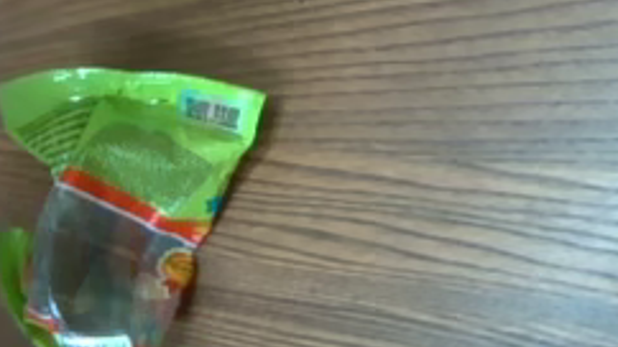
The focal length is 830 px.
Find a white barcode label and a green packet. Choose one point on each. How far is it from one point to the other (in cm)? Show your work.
White barcode label: pixel (213, 113), depth ≈ 41.9 cm
Green packet: pixel (139, 139), depth ≈ 42.0 cm
Difference in the image plane ≈ 4.0 cm
Depth difference = 42.0 − 41.9 = 0.1 cm
Straight-line distance = √(difference in the image plane² + depth difference²) = √(4.0² + 0.1²) = 4.0 cm
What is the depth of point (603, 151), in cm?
35.9
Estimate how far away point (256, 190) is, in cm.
42.5
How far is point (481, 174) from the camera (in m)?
0.379
